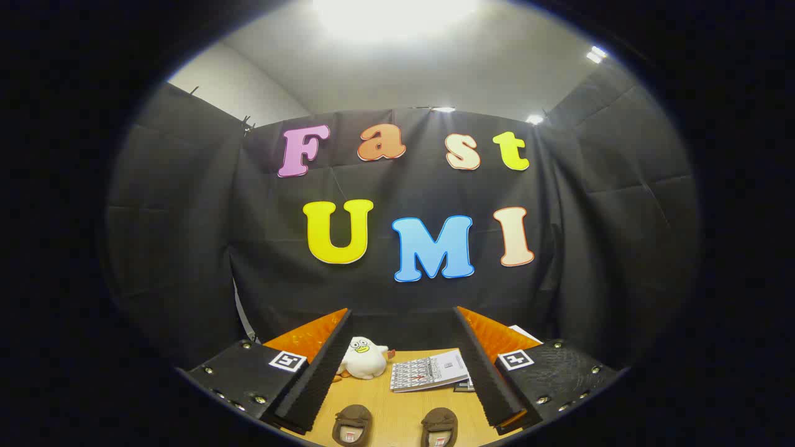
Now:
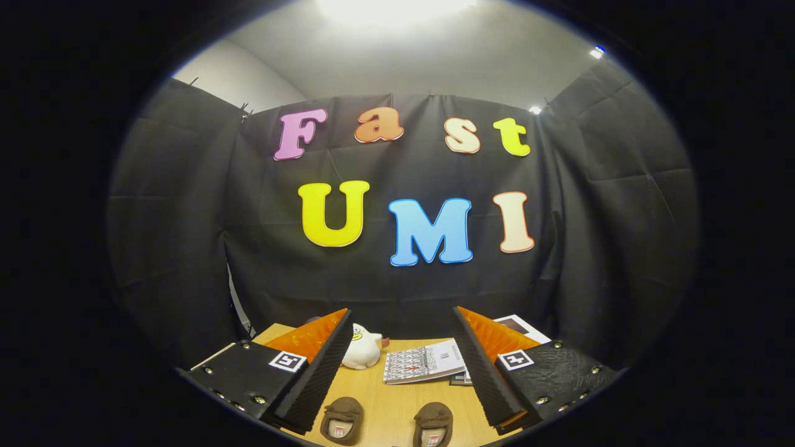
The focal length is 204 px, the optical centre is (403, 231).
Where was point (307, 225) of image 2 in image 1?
[312, 242]
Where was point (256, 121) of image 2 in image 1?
[259, 136]
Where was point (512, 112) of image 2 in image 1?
[511, 125]
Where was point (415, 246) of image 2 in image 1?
[419, 263]
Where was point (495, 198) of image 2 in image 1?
[496, 214]
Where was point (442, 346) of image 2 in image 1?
[446, 356]
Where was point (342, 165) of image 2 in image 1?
[346, 183]
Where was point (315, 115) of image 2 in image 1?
[318, 131]
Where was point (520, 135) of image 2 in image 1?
[519, 149]
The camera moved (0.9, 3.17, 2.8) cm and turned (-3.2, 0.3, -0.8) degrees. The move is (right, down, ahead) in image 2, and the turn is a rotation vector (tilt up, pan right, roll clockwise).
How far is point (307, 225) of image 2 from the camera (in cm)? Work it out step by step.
Match in image 1: (312, 242)
Lens distortion: too large to triangulate
Depth by eye ≈ 80.4 cm
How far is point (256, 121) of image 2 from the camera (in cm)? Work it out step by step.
Match in image 1: (259, 136)
Lens distortion: too large to triangulate
Depth by eye ≈ 80.0 cm
